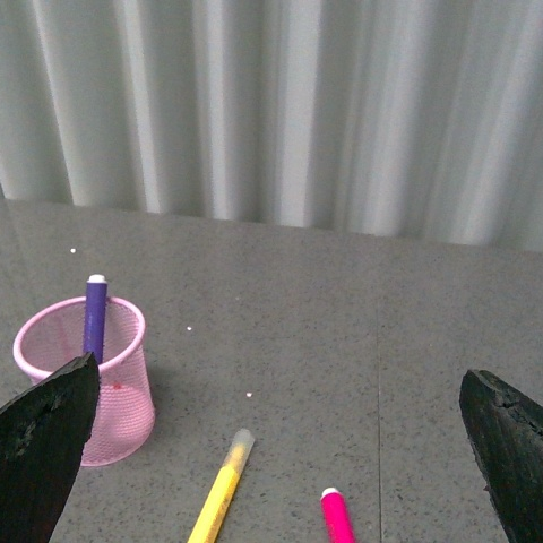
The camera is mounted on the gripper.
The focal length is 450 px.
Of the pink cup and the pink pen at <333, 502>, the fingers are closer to the pink pen.
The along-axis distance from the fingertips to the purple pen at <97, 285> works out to 20.8 cm.
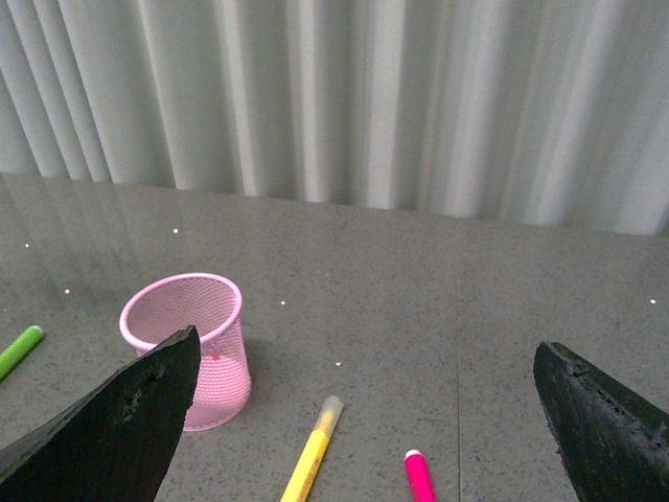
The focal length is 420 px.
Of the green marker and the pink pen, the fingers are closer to the pink pen.
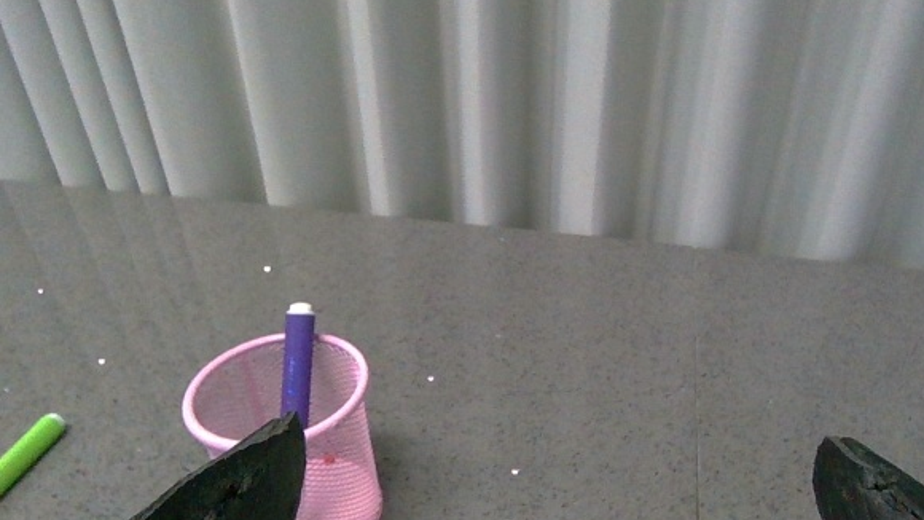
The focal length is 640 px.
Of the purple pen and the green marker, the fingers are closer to the purple pen.
